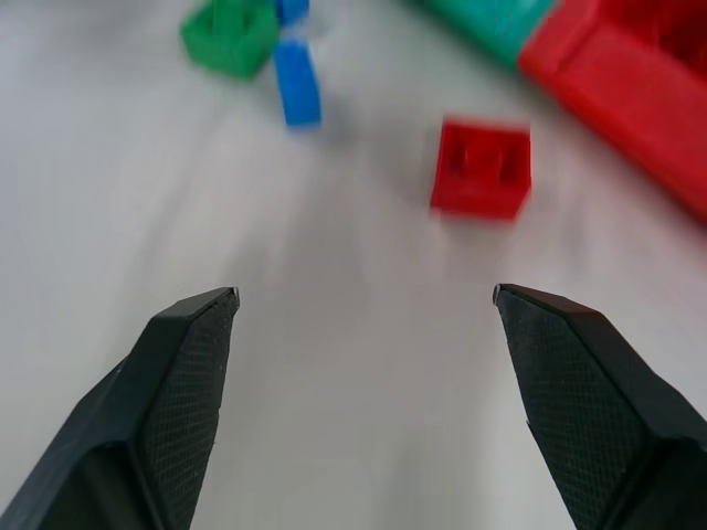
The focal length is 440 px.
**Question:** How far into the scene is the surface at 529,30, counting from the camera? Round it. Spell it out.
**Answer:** sixteen centimetres

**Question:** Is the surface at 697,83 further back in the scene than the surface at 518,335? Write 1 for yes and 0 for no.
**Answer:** 1

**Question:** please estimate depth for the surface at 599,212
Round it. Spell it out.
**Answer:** seventeen centimetres

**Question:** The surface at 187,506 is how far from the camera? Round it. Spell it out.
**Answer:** seven centimetres

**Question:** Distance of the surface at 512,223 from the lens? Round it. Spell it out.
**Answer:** seventeen centimetres

